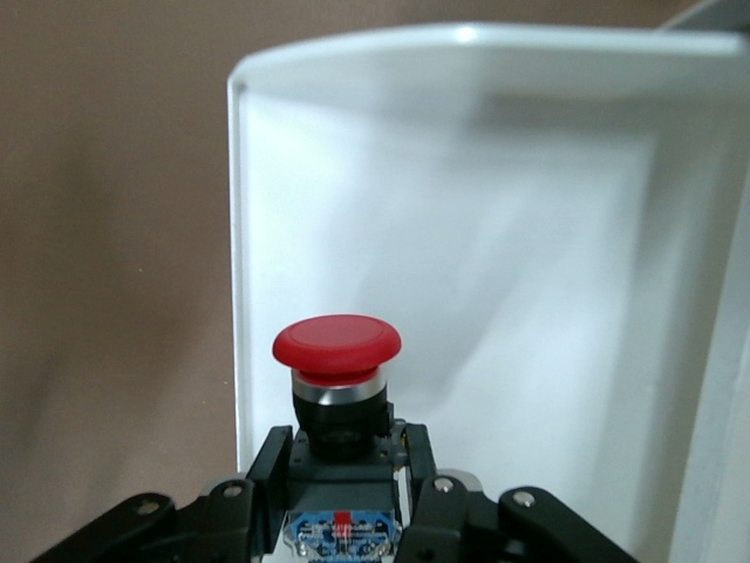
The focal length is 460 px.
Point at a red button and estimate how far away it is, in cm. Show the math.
Location: (332, 348)
Opposite edges: (273, 350), (399, 350)
Size in the image = 399 - 273 = 126 px
Physical size ~ 3.8 cm
Distance from the camera = focal length * physical size / size in the image = 460 * 3.8 / 126 = 13.9 cm
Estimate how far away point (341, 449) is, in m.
0.137
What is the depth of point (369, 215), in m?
0.247
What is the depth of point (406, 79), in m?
0.228
